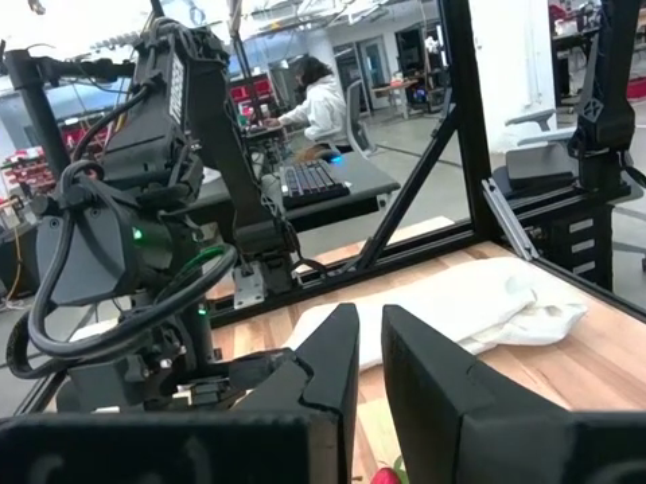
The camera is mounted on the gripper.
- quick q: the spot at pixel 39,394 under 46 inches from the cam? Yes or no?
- yes
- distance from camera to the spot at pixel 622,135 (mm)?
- 739 millimeters
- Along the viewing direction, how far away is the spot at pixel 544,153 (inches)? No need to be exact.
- 91 inches
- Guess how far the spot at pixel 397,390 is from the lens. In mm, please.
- 85 millimeters
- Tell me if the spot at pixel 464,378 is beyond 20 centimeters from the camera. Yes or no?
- no
